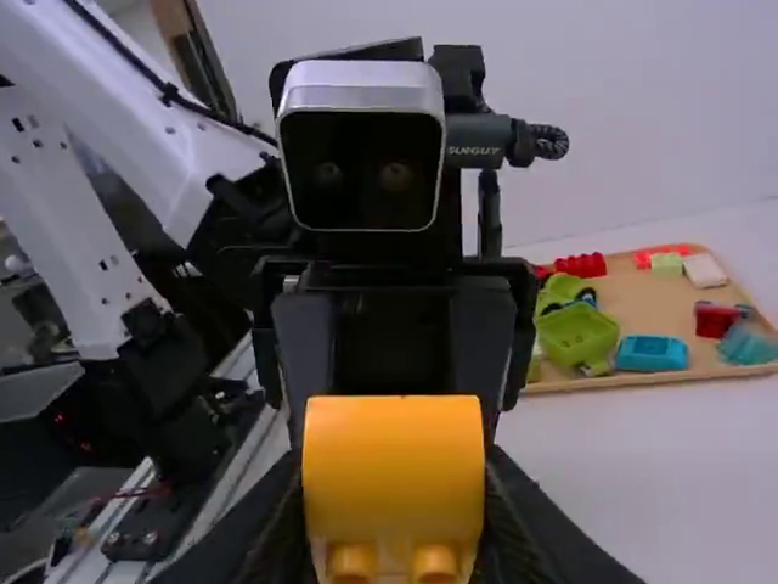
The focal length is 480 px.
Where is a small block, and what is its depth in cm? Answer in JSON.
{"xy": [703, 270], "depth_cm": 55.5}
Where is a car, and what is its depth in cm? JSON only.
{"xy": [644, 353], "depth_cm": 44.7}
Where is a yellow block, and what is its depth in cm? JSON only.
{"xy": [393, 462], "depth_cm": 8.4}
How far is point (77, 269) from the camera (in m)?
0.343
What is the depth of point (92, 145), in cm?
26.9
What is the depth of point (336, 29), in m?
0.696
